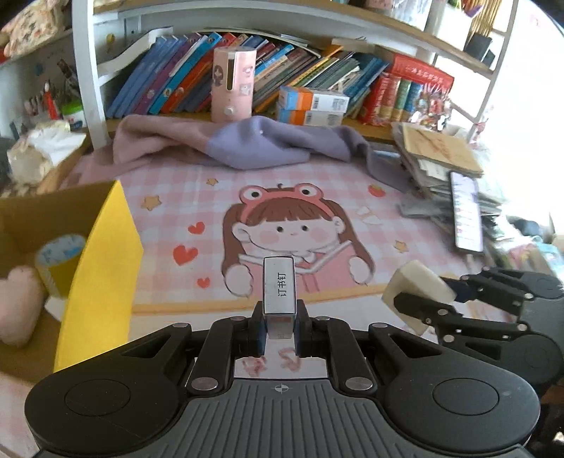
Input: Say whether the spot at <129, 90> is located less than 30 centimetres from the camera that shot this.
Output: No
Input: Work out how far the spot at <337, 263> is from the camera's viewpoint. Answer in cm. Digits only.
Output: 35.2
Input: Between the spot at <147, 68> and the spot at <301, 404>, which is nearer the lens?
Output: spot at <301, 404>
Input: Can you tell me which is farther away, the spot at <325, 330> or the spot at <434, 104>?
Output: spot at <434, 104>
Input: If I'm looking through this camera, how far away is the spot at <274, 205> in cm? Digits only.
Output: 41.1
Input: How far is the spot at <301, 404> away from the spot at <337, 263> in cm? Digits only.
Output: 30.7
